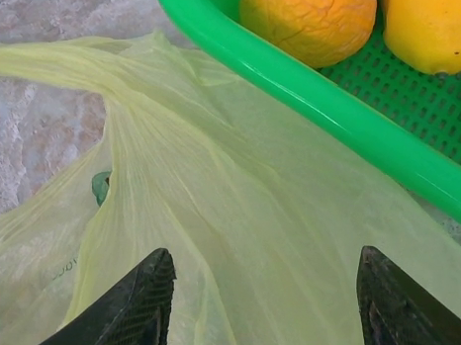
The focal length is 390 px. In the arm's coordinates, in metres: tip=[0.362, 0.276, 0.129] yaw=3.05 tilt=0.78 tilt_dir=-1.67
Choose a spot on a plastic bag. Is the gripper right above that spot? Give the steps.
Plastic bag: pixel (264, 209)
Going straight down, the gripper lands at: (263, 265)
Gap right in the picture ≈ 0.000 m
Gap up in the picture ≈ 0.029 m
Picture right, in the arm's axes = (cos(yaw), sin(yaw)) = (cos(3.05), sin(3.05)) = (-0.996, 0.091)
Picture up, in the arm's axes = (-sin(yaw), cos(yaw)) = (-0.091, -0.996)
Move = gap right × picture right + gap up × picture up = 0.000 × (-0.996, 0.091) + 0.029 × (-0.091, -0.996) = (-0.003, -0.029) m
Target = tip + move = (0.362, 0.276) + (-0.003, -0.029) = (0.359, 0.247) m
Distance to move = √((-0.003)² + (-0.029)²) = 0.029 m
Lined up (within 0.02 m)? 0.029 ≥ 0.02, so no
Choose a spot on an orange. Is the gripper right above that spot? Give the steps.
Orange: pixel (308, 1)
Going straight down, the gripper lands at: (263, 265)
Gap right in the picture ≈ 0.020 m
Gap up in the picture ≈ 0.116 m
Picture right, in the arm's axes = (cos(yaw), sin(yaw)) = (cos(3.05), sin(3.05)) = (-0.996, 0.091)
Picture up, in the arm's axes = (-sin(yaw), cos(yaw)) = (-0.091, -0.996)
Move = gap right × picture right + gap up × picture up = 0.020 × (-0.996, 0.091) + 0.116 × (-0.091, -0.996) = (-0.030, -0.114) m
Target = tip + move = (0.362, 0.276) + (-0.030, -0.114) = (0.332, 0.162) m
Distance to move = √((-0.030)² + (-0.114)²) = 0.118 m
Lined up (within 0.02 m)? 0.118 ≥ 0.02, so no
